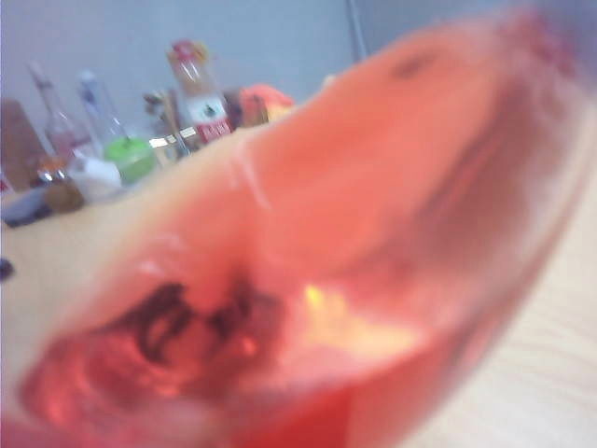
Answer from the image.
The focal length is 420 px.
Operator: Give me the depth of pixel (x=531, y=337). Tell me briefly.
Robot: 11.8 inches.
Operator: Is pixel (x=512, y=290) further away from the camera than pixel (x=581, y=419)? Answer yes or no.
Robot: yes
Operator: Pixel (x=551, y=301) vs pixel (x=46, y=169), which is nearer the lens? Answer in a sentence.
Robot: Pretty sure it's pixel (x=551, y=301).
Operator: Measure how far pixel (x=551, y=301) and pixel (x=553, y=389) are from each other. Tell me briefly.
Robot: Around 3.6 inches, point to point.
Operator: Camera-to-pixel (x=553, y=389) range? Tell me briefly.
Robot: 10.1 inches from the camera.
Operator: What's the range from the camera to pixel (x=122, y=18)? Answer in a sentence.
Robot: The camera is 46.0 inches from pixel (x=122, y=18).
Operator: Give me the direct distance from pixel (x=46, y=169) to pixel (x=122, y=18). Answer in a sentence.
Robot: That's roughly 21.4 inches.
